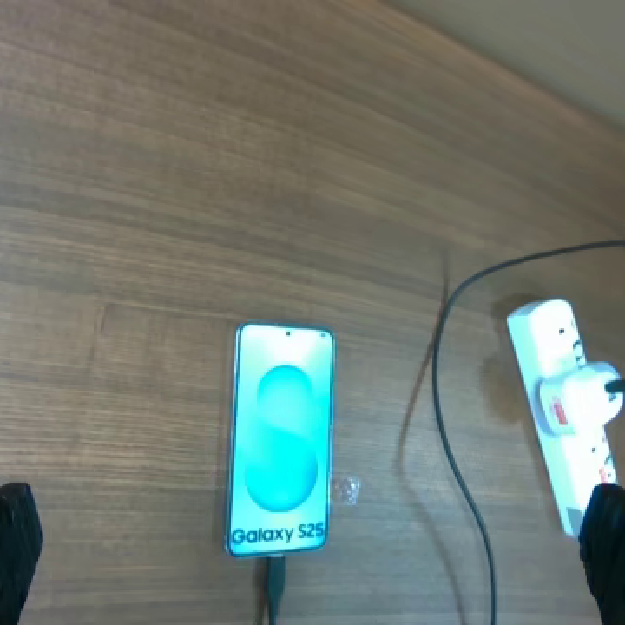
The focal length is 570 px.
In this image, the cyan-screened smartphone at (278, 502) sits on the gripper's left.
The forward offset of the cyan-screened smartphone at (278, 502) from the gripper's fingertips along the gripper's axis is 20 cm.
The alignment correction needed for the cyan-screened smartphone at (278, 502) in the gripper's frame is 2 cm to the left and 19 cm down.
